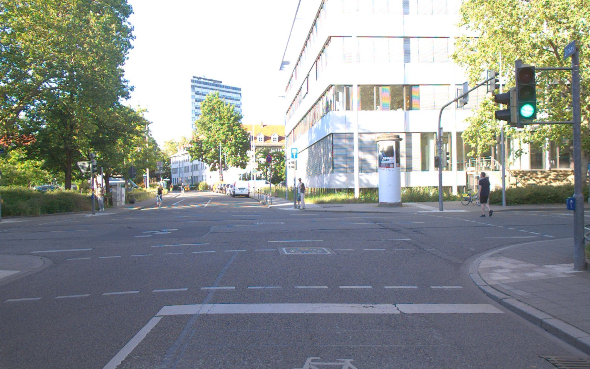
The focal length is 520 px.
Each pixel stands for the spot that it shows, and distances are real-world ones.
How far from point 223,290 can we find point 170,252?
183 inches

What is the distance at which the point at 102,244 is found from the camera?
14277mm

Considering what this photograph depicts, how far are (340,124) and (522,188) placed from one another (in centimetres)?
1561

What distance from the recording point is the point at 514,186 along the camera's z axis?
3164cm

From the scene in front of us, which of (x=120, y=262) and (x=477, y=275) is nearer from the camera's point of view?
(x=477, y=275)

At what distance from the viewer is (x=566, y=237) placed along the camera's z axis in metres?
13.7

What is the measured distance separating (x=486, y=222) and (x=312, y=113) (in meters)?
38.4

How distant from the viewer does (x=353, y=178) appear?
42.2m

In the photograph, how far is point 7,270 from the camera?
10610 millimetres

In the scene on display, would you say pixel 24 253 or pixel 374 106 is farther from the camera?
pixel 374 106

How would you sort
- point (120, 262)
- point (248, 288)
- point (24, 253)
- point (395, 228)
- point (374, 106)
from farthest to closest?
point (374, 106), point (395, 228), point (24, 253), point (120, 262), point (248, 288)

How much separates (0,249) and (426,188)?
89.3 ft

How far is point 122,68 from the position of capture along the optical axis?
114 feet

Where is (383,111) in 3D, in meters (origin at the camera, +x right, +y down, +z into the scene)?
(7.21, -5.63, 42.49)

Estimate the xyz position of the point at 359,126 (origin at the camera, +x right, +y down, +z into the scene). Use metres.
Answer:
(5.29, -4.50, 42.34)

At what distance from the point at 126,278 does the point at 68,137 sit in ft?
101

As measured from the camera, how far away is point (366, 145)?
139 feet

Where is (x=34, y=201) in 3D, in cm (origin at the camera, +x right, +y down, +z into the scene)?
(-1525, 95, 3072)

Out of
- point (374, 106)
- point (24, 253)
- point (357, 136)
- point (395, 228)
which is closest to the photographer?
point (24, 253)

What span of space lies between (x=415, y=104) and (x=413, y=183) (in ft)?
20.4

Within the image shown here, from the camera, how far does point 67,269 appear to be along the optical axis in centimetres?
1053

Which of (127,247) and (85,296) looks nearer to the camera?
(85,296)

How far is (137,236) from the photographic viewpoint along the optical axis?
16370 mm
